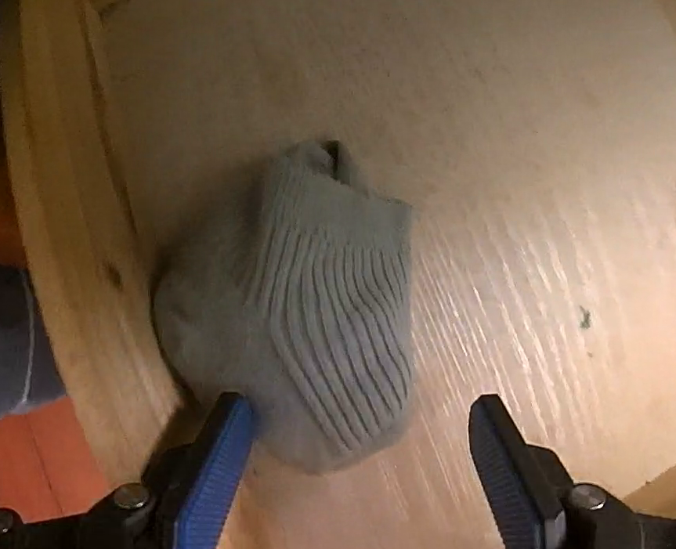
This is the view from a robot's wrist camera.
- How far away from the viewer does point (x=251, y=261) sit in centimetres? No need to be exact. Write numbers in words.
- twelve centimetres
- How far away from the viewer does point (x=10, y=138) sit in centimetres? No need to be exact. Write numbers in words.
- ten centimetres
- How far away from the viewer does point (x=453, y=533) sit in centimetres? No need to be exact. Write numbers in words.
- fifteen centimetres
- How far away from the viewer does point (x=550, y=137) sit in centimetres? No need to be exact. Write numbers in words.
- sixteen centimetres
